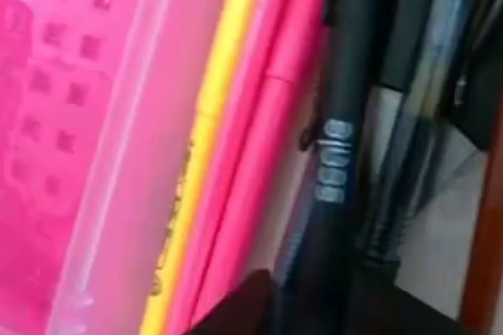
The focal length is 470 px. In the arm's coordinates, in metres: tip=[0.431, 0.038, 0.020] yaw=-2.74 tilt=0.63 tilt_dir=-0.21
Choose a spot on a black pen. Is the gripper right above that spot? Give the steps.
Black pen: at (332, 160)
Going straight down, the gripper lands at: (311, 285)
Error right in the image ≈ 0.009 m
Error up in the image ≈ 0.028 m
Image right, in the arm's axes = (cos(yaw), sin(yaw)) = (cos(-2.74), sin(-2.74)) = (-0.920, -0.391)
Image up, in the arm's axes = (-sin(yaw), cos(yaw)) = (0.391, -0.920)
Move = error right × image right + error up × image up = 0.009 × (-0.920, -0.391) + 0.028 × (0.391, -0.920) = (0.003, -0.029) m
Goal = tip + move = (0.431, 0.038) + (0.003, -0.029) = (0.434, 0.009) m
Length of the move = √(0.003² + (-0.029)²) = 0.029 m
Lined up (within 0.02 m)? 0.029 ≥ 0.02, so no
